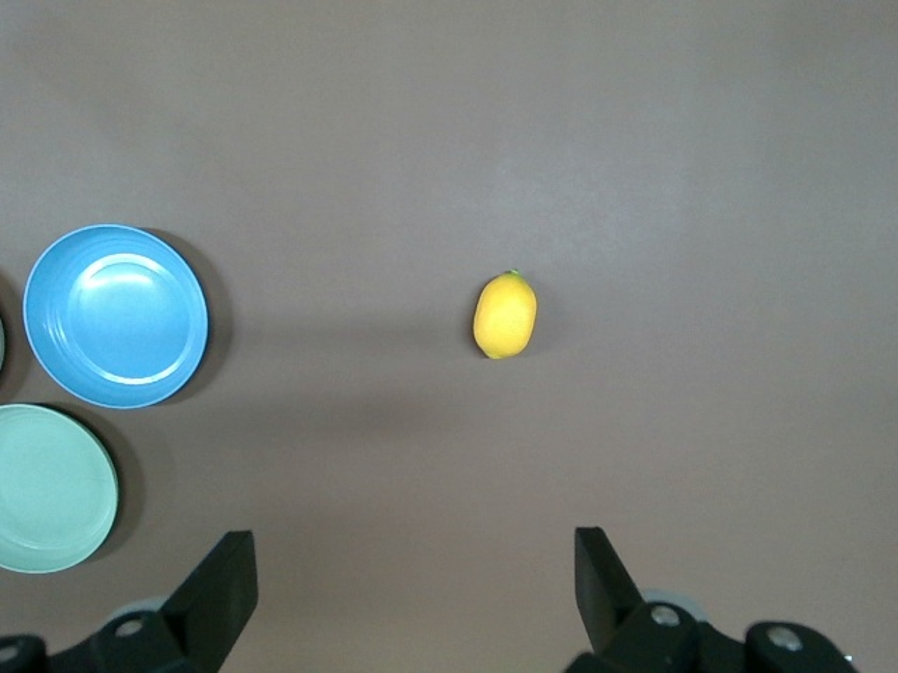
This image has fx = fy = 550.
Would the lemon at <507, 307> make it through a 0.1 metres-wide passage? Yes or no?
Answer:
Yes.
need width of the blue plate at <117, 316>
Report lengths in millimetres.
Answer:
It's about 200 millimetres across.
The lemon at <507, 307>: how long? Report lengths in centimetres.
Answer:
Roughly 9.0 centimetres at its longest.
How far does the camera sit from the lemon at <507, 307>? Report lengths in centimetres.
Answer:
Its depth is about 52.5 centimetres.
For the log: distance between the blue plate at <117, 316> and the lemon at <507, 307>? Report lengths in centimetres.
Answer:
Around 42.9 centimetres, point to point.
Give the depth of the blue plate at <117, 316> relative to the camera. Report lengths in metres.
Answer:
Depth: 0.596 metres.
